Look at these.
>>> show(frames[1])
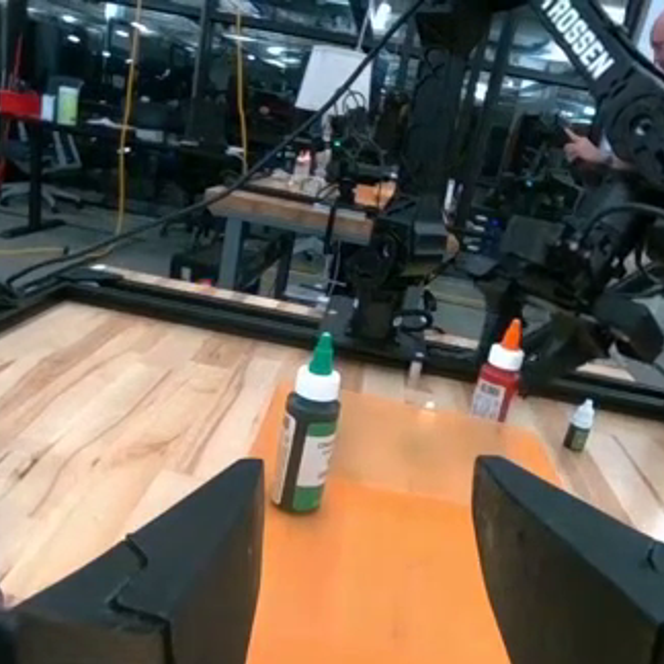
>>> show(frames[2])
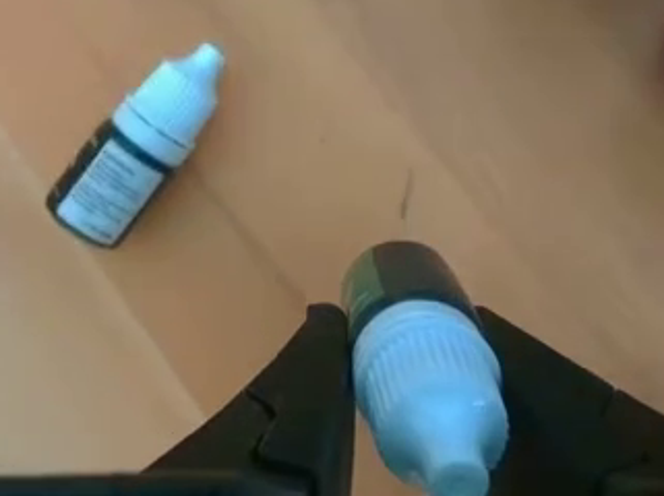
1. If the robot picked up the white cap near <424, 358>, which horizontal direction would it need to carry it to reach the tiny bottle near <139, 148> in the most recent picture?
left
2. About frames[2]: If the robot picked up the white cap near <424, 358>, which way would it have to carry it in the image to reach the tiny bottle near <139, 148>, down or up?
up
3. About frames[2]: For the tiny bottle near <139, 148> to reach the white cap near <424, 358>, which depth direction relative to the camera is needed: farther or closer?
closer
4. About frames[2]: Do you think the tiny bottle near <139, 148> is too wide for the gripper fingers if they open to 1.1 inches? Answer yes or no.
no
